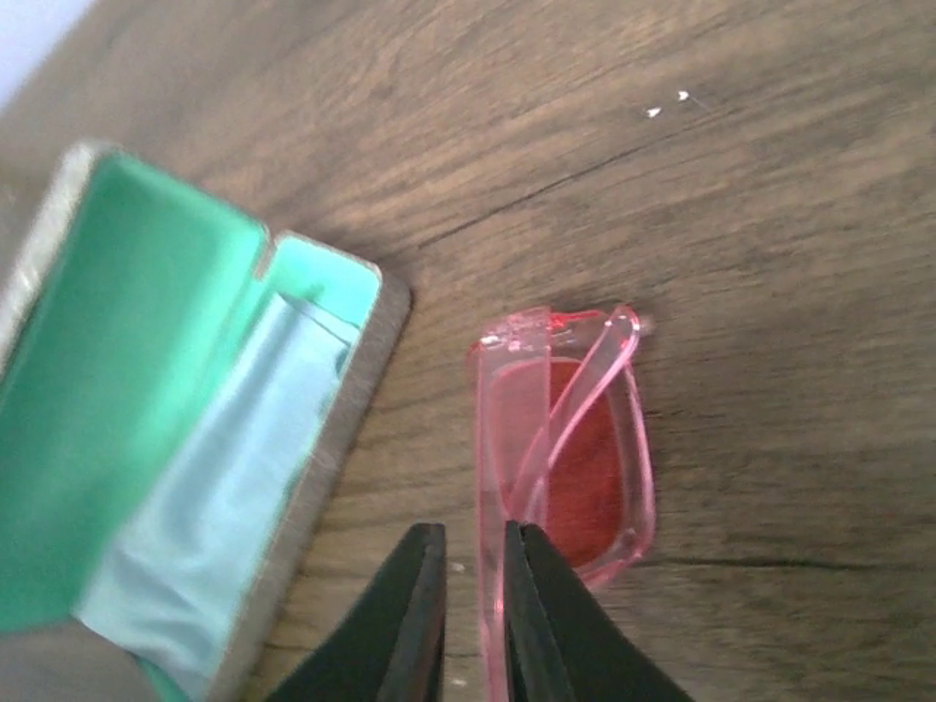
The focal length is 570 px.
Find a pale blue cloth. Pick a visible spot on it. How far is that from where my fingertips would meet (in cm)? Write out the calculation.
Where the fingertips would meet: pixel (474, 557), depth ≈ 9.5 cm
Pale blue cloth: pixel (173, 576), depth ≈ 20.4 cm
Forward = object depth - fingertip depth = 20.4 - 9.5 = 10.9 cm
Right of the fingertips ≈ -10.7 cm
Down from the fingertips ≈ 4.7 cm
Straight-line distance = √(forward² + right² + down²) = √(10.9² + (-10.7)² + 4.7²) = 16.0 cm
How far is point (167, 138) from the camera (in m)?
0.341
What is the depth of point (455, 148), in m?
0.194
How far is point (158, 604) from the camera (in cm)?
19.8
